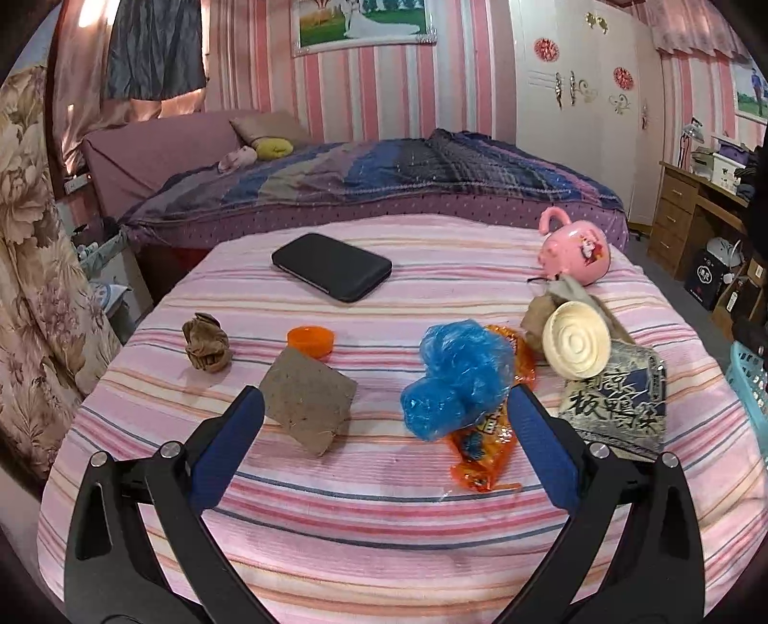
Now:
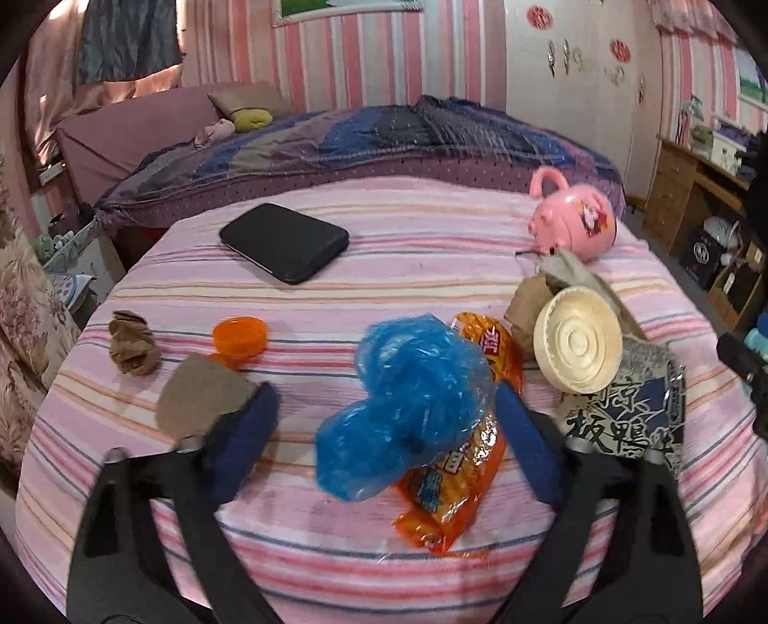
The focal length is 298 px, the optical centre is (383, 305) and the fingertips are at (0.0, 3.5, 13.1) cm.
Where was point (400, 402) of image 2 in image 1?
[458, 373]
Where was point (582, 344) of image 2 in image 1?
[579, 344]
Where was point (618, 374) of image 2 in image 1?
[609, 366]
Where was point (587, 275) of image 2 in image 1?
[585, 295]
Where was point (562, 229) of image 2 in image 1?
[565, 259]
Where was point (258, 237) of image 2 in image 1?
[310, 262]
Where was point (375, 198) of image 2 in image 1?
[406, 233]
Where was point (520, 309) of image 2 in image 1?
[532, 320]
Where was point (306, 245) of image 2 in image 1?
[356, 270]
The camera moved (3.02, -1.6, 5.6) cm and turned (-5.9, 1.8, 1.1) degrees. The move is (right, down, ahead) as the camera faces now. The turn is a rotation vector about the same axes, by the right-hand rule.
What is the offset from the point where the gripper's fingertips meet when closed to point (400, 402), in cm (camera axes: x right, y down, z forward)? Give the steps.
Same point in image 1: (458, 373)
Lens distortion: small
Without the rotation = (458, 373) rotated by (5.9, -1.8, -1.1) degrees = (448, 340)
Disparity in y = 340 - 402 = -62 px
Pixels from centre = 340 - 305 = 35 px
Depth = (focal length * move down - pixels from centre * move ahead) / disparity = (298 * (-1.6) - 35 * 5.6) / (-62) = (-476.8 - 196) / (-62) = -672.8 / (-62) = 10.9 cm
Right of the camera ≈ 0.6 cm
Down from the camera ≈ 3.7 cm
Offset = (right, down, depth) - fingertips = (0.6, 3.7, 10.9) - (0.0, 3.5, 13.1) = (0.6, 0.2, -2.2) cm
Would the fingertips close on that exact spot? yes
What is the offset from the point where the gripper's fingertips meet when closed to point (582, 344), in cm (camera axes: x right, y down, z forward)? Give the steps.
Same point in image 1: (579, 344)
Lens distortion: large, but it has little effect on this depth
Without the rotation = (579, 344) rotated by (5.9, -1.8, -1.1) degrees = (565, 309)
Disparity in y = 309 - 344 = -35 px
Pixels from centre = 309 - 305 = 4 px
Depth = (focal length * move down - pixels from centre * move ahead) / disparity = (298 * (-1.6) - 4 * 5.6) / (-35) = (-476.8 - 22.4) / (-35) = -499.2 / (-35) = 14.3 cm
Right of the camera ≈ 11.5 cm
Down from the camera ≈ 2.2 cm
Offset = (right, down, depth) - fingertips = (11.5, 2.2, 14.3) - (0.0, 3.5, 13.1) = (11.5, -1.3, 1.2) cm
Would the fingertips close on that exact spot? no
